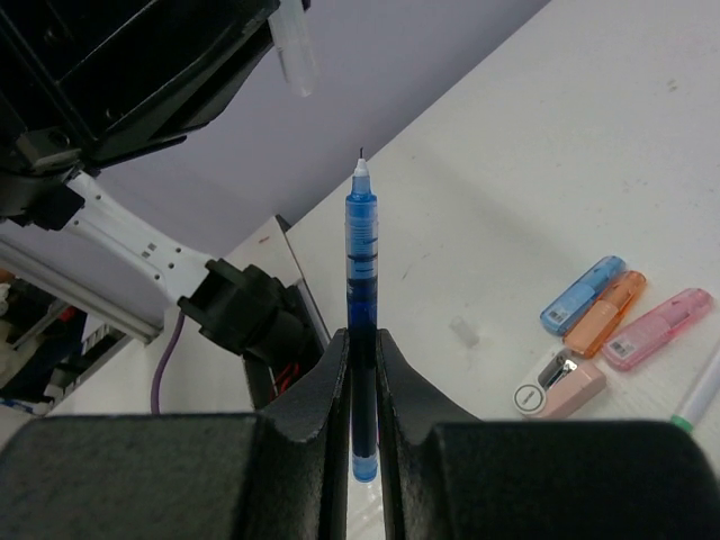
Operator: Could you check if point (311, 176) is closer to the camera than 31cm? Yes or no?
Robot: No.
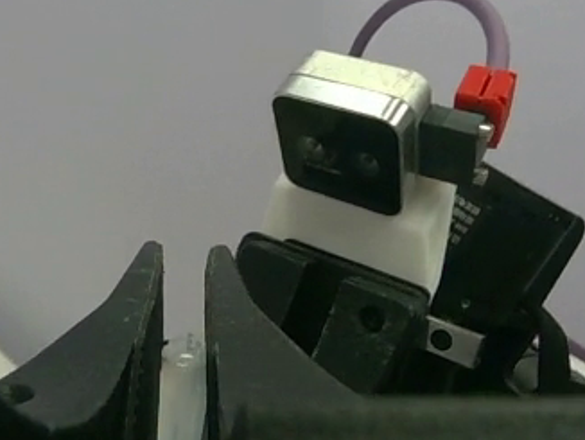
Operator: Could you check if point (365, 336) is closer to the camera than 15cm? Yes or no?
Robot: No.
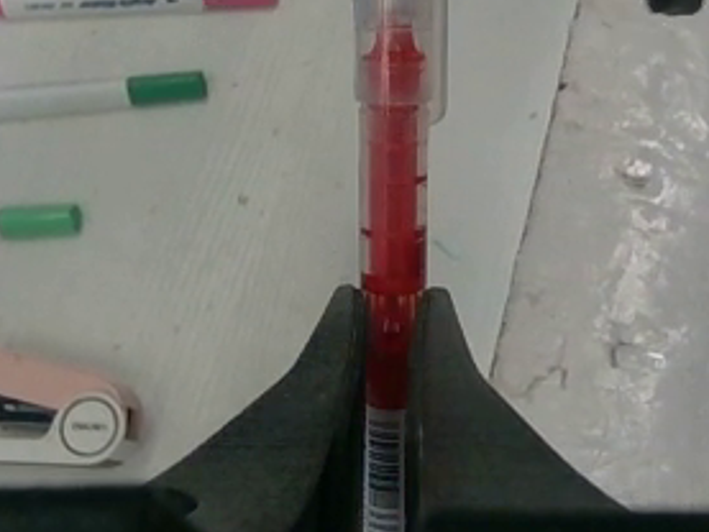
Operator: Could you check if point (623, 259) is closer to the camera than 56cm? Yes or no?
Robot: Yes.
